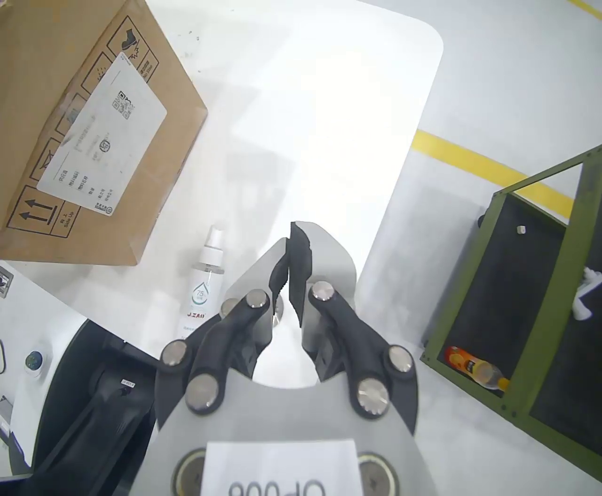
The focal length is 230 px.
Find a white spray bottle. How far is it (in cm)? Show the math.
Position in the image: (201, 304)
Edge pixels: (188, 280), (220, 289)
Span in the image = √((220 - 188)² + (289 - 280)²) = 33 px
Actual span ≈ 3.6 cm
Distance = focal length · actual span / span in the image = 230 · 3.6 / 33 = 25.1 cm
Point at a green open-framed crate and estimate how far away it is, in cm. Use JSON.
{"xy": [506, 304], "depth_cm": 70.0}
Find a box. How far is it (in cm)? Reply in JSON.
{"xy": [67, 231], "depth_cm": 18.6}
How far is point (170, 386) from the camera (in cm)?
6.3
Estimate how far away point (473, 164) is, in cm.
90.7
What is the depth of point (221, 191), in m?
0.299
